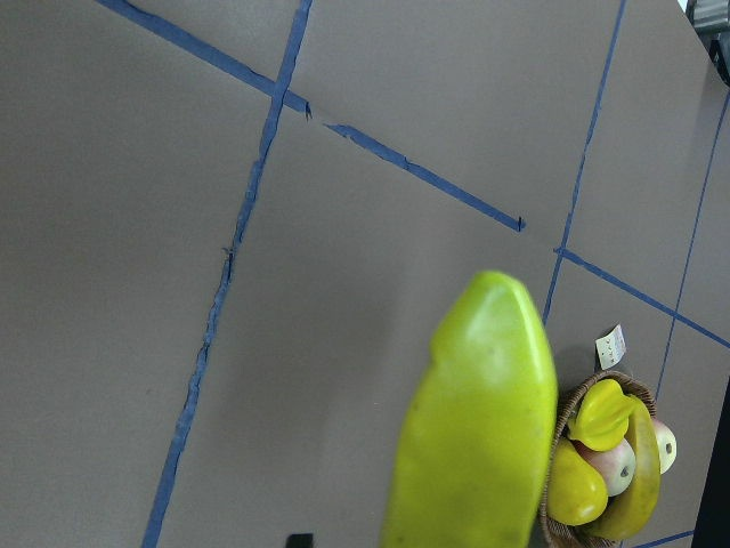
From the camera, how far is the spot at pixel column 345, row 37? Tell me briefly.
Looks like 38.0 cm.
From the camera, how far is the spot at pixel column 269, row 47? Tell me briefly.
Looks like 34.3 cm.
From the camera, how far is the spot at pixel column 127, row 193? Tell me briefly.
Looks like 29.8 cm.
